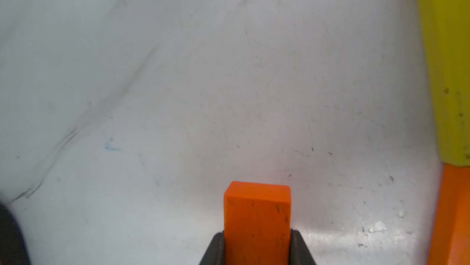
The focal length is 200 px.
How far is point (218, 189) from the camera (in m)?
0.136
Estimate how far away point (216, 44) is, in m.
0.130
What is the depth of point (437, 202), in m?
0.106
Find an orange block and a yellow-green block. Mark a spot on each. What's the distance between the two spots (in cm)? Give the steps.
Orange block: pixel (256, 204), depth ≈ 8.1 cm
Yellow-green block: pixel (467, 12), depth ≈ 8.8 cm
Difference across the image ≈ 12.2 cm
Depth difference = 8.8 - 8.1 = 0.7 cm
Distance = √(difference across the image² + depth difference²) = √(12.2² + 0.7²) = 12.2 cm
